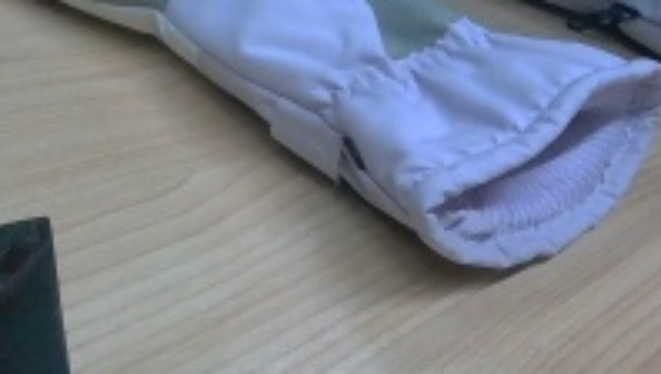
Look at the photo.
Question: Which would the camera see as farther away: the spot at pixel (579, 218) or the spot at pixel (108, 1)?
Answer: spot at pixel (108, 1)

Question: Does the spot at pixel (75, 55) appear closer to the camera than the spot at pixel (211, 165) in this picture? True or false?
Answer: false

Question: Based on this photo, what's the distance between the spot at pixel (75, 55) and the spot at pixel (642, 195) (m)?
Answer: 0.201

